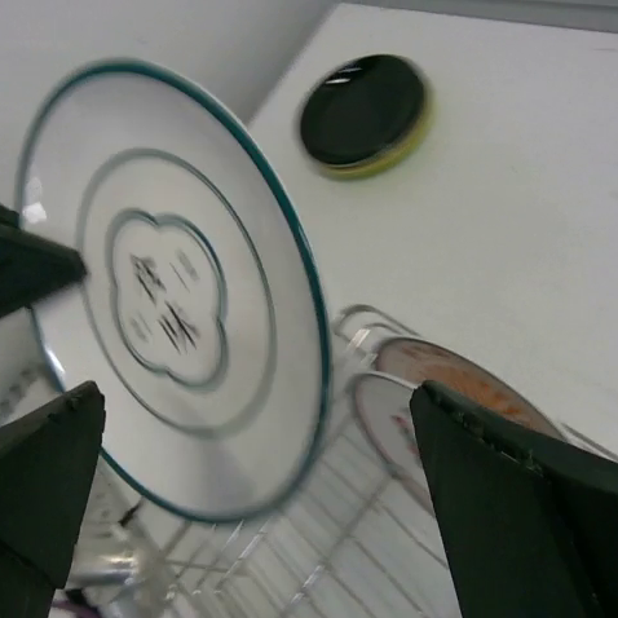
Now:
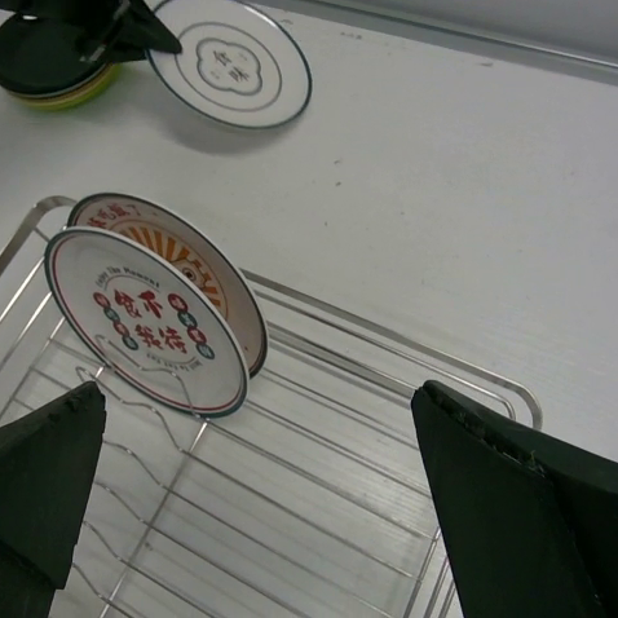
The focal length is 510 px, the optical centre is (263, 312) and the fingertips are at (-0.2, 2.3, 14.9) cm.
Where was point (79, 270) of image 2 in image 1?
[381, 400]
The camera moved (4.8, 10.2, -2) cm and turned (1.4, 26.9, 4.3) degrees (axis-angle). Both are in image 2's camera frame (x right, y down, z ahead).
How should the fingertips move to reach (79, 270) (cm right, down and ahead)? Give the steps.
Same point in image 1: (381, 400)
Lens distortion: small
Without the rotation = (381, 400) rotated by (-1.4, -26.9, -4.3) degrees = (144, 413)
Shift in y = 413 - 270 = 143 px
Pixels from centre = 413 - 312 = 101 px
Depth = (focal length × move down - pixels from centre × move ahead) / shift = (510 × 10.2 - 101 × (-2)) / 143 = (5202 - (-202)) / 143 = 5404 / 143 = 37.8 cm
Right of the camera = (x - centre x) × depth / focal length = (79 - 263) × 37.8 / 510 = -13.6 cm
Down from the camera = (y - centre y) × depth / focal length = (270 - 312) × 37.8 / 510 = -3.1 cm
Offset = (right, down, depth) - fingertips = (-13.6, -3.1, 37.8) - (-0.2, 2.3, 14.9) = (-13.4, -5.4, 22.9) cm
Between the fingers? no
